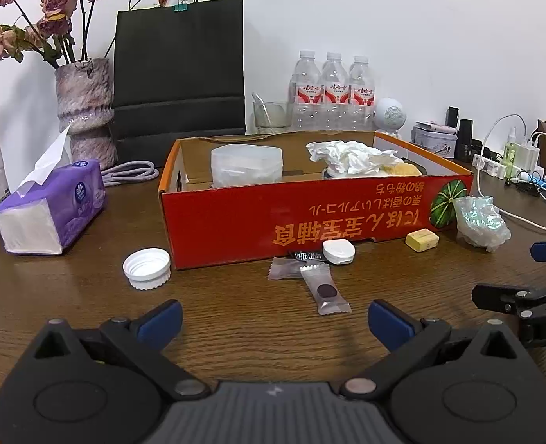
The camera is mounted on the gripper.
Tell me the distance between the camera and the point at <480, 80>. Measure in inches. Approx. 25.2 inches
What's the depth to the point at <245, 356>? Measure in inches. Approx. 6.6 inches
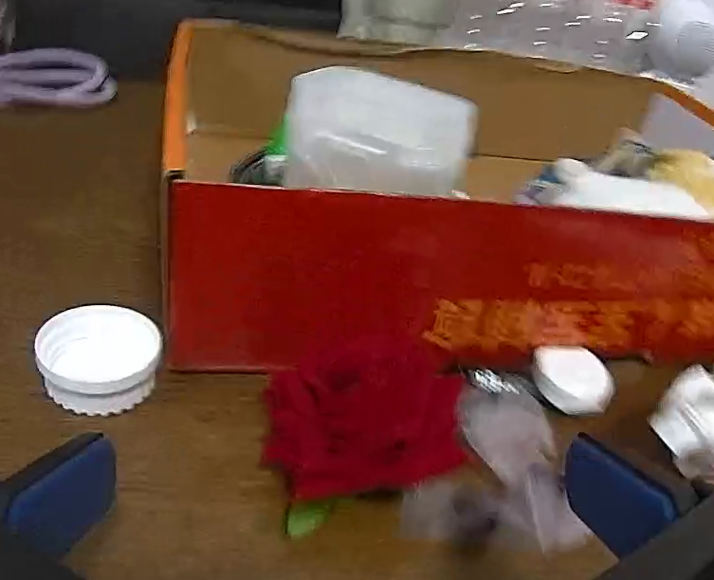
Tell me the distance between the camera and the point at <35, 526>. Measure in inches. Approx. 4.0 inches
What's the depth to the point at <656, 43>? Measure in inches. Approx. 24.1 inches
